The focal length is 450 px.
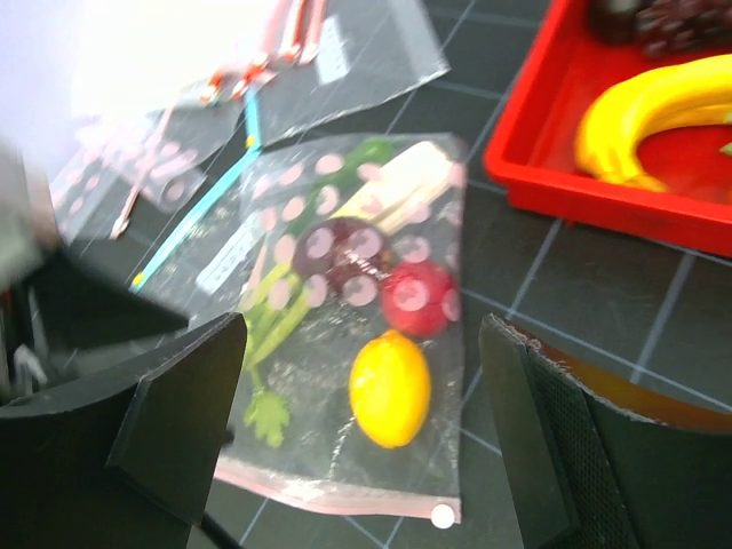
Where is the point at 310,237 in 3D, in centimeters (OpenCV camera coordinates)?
(-4.9, -3.1, 38.1)

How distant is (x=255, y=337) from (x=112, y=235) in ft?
1.026

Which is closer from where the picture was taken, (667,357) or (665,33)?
(667,357)

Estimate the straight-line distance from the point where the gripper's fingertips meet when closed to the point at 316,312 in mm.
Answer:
220

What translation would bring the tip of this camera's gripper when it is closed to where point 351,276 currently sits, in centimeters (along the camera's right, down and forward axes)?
(-1.0, -1.6, 20.6)

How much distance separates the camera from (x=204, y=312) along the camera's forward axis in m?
0.488

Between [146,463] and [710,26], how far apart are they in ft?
1.699

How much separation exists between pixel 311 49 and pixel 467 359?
46.3cm

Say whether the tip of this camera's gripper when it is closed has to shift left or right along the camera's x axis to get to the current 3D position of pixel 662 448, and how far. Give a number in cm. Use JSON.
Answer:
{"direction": "right", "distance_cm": 4.2}

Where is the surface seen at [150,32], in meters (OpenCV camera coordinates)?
(-0.335, -0.372, 0.683)

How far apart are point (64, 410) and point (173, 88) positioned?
2.292 feet

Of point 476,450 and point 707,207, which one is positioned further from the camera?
point 476,450

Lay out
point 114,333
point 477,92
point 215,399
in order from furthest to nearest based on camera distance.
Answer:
point 477,92
point 114,333
point 215,399

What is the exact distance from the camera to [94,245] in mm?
588

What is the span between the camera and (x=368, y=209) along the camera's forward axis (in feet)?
1.250

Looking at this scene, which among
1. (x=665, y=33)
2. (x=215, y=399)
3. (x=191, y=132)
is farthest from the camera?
(x=191, y=132)

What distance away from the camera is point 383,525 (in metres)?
0.351

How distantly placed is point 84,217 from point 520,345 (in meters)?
0.667

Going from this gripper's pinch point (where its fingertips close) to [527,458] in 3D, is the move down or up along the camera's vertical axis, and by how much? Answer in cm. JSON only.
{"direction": "down", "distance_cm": 2.6}

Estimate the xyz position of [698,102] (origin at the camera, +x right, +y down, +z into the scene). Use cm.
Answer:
(26.4, -13.7, 35.4)

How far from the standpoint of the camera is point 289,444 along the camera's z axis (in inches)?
15.77

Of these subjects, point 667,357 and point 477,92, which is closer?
point 667,357

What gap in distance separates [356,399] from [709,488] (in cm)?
30.0

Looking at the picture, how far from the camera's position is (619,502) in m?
0.069

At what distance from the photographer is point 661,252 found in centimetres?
36.6

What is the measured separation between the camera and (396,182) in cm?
39.9

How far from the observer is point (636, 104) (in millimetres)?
348
